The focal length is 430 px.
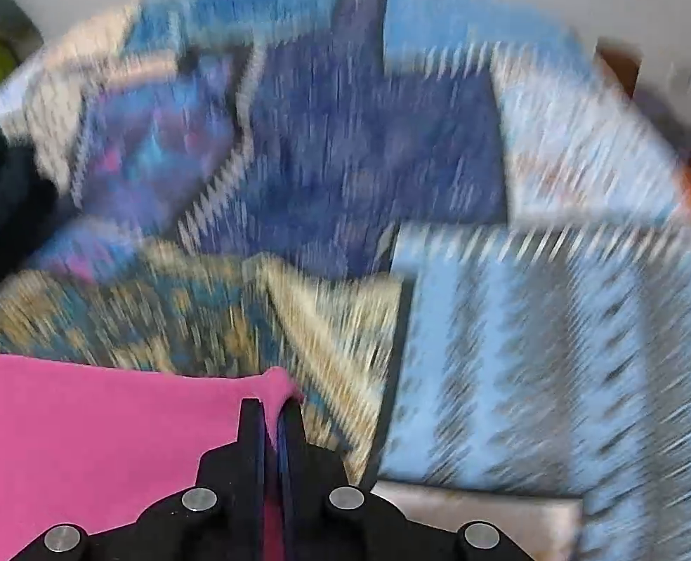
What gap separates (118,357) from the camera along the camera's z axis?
7.46 inches

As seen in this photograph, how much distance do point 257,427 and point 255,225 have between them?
197 mm

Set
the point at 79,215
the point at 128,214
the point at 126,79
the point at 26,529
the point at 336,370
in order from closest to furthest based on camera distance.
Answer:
the point at 26,529 → the point at 336,370 → the point at 128,214 → the point at 79,215 → the point at 126,79

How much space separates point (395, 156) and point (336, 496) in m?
0.247

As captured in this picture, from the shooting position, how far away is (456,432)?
18.3 cm

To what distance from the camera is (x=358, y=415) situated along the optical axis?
20.1 cm

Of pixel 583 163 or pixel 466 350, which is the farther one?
pixel 583 163

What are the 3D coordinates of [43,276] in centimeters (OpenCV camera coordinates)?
(-17.7, -0.5, 21.3)

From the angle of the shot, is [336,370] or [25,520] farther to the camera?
[336,370]

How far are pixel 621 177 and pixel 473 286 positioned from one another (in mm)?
120

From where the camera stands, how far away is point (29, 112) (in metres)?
0.388

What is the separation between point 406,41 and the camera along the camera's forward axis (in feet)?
1.046

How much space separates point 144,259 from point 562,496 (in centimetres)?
25.3

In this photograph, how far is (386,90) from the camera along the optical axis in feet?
1.003

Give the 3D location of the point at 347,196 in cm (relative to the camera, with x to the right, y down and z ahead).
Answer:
(0.2, -5.6, 28.8)

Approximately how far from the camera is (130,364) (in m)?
0.190

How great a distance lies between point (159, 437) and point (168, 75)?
0.381 metres

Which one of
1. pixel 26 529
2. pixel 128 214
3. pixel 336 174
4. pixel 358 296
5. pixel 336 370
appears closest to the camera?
pixel 26 529

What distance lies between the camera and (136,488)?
117 mm

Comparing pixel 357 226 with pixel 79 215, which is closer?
pixel 357 226

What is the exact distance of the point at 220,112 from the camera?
1.140 feet

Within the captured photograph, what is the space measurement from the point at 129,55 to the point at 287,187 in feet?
0.934

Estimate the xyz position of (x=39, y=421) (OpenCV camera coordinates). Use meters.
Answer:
(-0.109, 0.051, 0.123)
